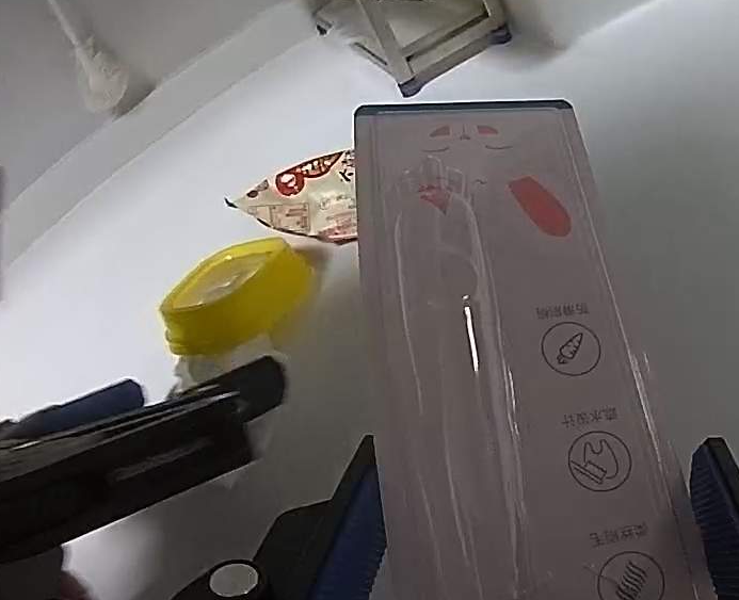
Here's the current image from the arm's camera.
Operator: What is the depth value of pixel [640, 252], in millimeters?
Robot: 249 mm.
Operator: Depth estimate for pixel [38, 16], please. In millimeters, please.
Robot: 468 mm.
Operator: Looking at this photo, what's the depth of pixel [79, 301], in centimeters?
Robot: 44.0 cm.
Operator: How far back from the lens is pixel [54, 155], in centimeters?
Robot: 53.9 cm.
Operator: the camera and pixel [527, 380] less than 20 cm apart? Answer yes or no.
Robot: Yes.
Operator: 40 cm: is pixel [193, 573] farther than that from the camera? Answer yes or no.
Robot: No.
